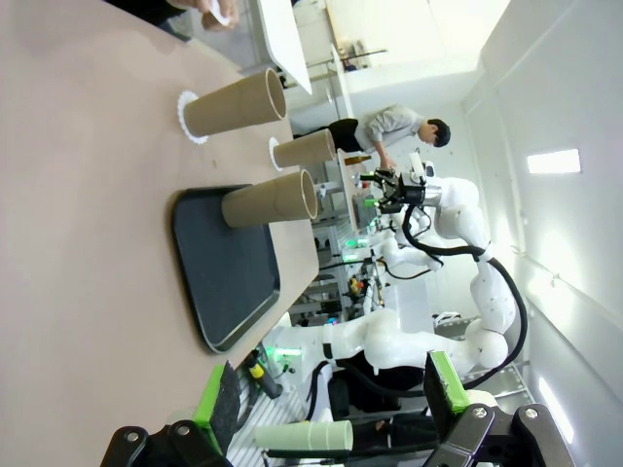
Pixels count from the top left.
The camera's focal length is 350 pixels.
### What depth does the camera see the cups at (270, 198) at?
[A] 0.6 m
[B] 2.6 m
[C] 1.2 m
A

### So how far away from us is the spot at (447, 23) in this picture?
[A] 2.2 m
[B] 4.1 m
B

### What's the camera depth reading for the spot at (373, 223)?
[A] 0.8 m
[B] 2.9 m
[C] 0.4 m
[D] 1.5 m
B

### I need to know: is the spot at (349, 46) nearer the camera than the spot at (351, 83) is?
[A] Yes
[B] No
B

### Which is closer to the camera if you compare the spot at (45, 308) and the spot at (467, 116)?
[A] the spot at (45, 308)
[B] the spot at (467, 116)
A

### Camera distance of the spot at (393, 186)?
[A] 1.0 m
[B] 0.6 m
A

